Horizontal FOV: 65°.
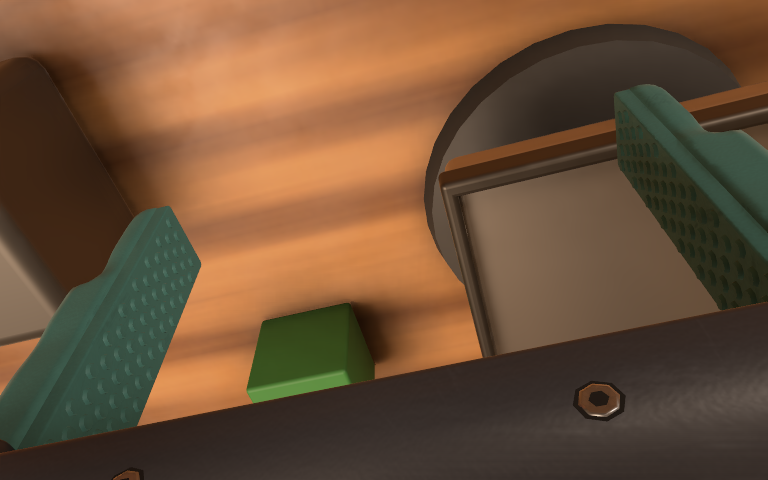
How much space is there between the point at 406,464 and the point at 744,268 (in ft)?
0.212

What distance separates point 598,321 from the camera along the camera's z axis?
0.229 metres

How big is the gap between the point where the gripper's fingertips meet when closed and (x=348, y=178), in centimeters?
12.7

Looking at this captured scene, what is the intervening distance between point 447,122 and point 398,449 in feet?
0.703

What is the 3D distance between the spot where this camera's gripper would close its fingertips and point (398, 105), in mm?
114

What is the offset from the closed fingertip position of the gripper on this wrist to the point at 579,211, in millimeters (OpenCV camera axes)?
(64, 4, 49)

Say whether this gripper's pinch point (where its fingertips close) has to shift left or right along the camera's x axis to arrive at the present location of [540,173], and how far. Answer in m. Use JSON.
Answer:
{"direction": "right", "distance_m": 0.046}

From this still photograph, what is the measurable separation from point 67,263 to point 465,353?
0.682 ft

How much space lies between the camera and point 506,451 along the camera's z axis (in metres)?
0.056

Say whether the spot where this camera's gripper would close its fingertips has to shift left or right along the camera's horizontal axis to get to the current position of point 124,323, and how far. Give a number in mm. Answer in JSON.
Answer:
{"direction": "left", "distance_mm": 55}

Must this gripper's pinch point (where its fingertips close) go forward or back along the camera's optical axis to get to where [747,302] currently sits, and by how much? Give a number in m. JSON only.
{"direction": "back", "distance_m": 0.061}

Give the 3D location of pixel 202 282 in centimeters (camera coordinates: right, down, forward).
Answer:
(-9.3, 2.2, 31.0)

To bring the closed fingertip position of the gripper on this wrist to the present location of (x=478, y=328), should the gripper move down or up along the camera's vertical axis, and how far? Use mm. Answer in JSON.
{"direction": "down", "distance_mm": 46}

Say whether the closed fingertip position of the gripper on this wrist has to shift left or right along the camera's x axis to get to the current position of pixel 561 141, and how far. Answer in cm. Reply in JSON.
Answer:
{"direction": "right", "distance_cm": 5.5}

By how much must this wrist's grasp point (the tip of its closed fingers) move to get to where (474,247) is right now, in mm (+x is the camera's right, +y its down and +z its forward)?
(30, 16, 57)

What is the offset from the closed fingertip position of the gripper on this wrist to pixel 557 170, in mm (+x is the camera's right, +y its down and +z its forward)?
(51, -7, 32)

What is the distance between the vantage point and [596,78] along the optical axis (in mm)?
234

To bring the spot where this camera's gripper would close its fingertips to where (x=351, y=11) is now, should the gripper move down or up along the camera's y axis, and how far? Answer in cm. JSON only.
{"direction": "up", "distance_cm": 7.5}

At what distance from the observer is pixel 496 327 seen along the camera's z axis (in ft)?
0.755

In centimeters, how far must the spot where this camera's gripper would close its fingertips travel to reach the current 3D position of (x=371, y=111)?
11.4
